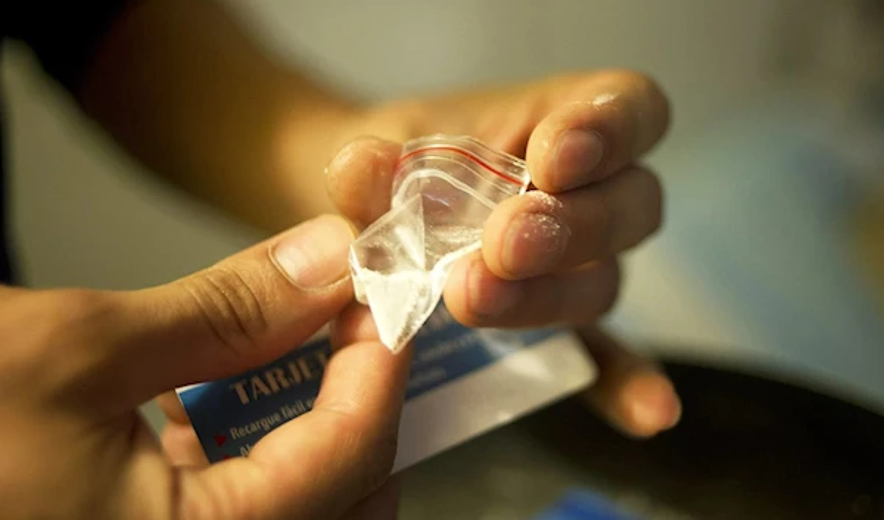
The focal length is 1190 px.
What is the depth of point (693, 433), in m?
0.30
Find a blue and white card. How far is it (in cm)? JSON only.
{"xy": [432, 399], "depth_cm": 24.0}
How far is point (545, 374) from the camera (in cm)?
26.1
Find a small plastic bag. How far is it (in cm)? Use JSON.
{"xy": [429, 229], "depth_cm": 22.2}
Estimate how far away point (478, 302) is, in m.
0.22
